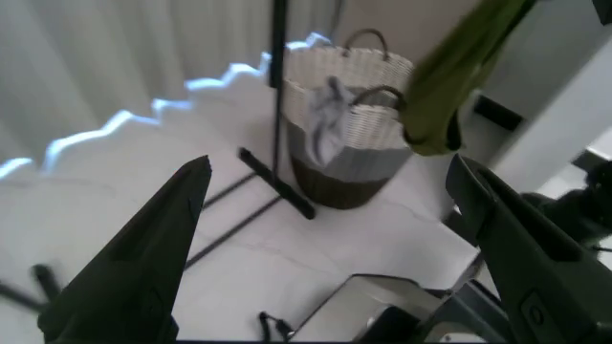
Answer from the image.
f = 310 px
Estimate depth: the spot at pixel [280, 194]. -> 45 inches
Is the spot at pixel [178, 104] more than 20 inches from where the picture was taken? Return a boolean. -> True
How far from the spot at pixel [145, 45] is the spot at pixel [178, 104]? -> 12 inches
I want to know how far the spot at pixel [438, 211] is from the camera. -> 47 inches
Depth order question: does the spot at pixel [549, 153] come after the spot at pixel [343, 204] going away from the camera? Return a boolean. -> False
